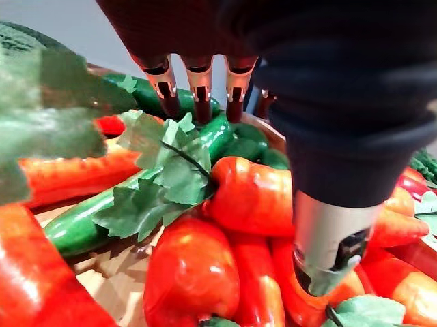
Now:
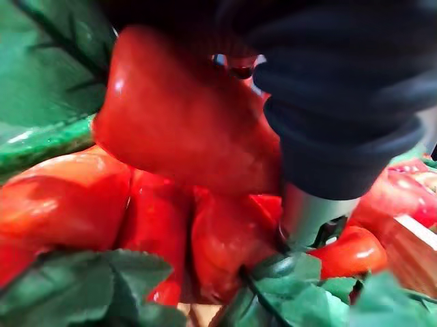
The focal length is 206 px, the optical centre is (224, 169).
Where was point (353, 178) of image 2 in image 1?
on the gripper
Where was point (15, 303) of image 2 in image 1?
out of view
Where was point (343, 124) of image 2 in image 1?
on the gripper
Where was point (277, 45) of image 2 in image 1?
on the gripper
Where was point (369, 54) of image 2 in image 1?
on the gripper
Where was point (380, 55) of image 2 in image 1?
on the gripper
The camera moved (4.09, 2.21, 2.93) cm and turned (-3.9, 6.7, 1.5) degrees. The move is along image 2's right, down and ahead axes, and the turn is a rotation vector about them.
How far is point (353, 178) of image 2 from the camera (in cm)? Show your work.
Match in image 1: it moves with the camera, so can't triangulate
Estimated depth ~ 6.1 cm
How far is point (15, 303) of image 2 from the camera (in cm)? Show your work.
Match in image 1: out of view, so can't triangulate
Estimated depth ~ 5.1 cm
